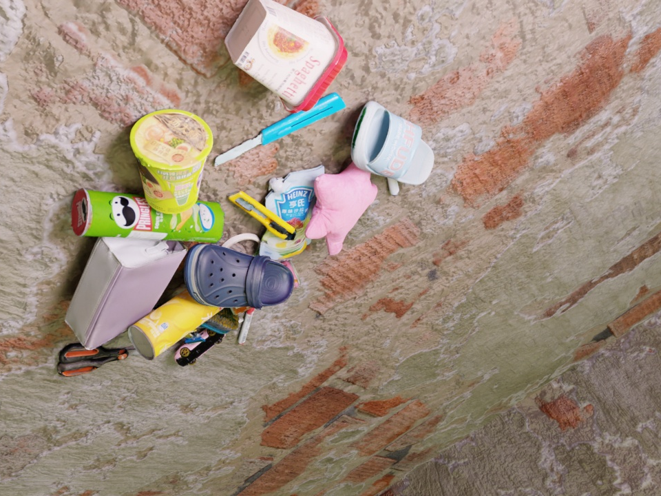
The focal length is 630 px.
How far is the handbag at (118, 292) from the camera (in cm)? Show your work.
Opposite edges: (148, 240), (86, 348)
True size across the view ~ 20.7 cm
Apparent size = sqrt((148 - 86)**2 + (348 - 240)**2) = 125 px
Distance from the camera = focal length * true size / apparent size = 630 * 20.7 / 125 = 104.3 cm
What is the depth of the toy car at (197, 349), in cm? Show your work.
Opposite edges: (179, 365), (220, 333)
True size across the view ~ 11.1 cm
Apparent size = sqrt((220 - 179)**2 + (365 - 333)**2) = 52 px
Distance from the camera = focal length * true size / apparent size = 630 * 11.1 / 52 = 134.5 cm
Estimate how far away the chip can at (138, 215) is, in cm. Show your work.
Opposite edges: (70, 211), (223, 220)
True size across the view ~ 23.7 cm
Apparent size = sqrt((223 - 70)**2 + (220 - 211)**2) = 153 px
Distance from the camera = focal length * true size / apparent size = 630 * 23.7 / 153 = 97.6 cm
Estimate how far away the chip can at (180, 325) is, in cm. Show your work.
Opposite edges: (143, 357), (217, 306)
True size across the view ~ 16.0 cm
Apparent size = sqrt((217 - 143)**2 + (357 - 306)**2) = 90 px
Distance from the camera = focal length * true size / apparent size = 630 * 16.0 / 90 = 112.0 cm
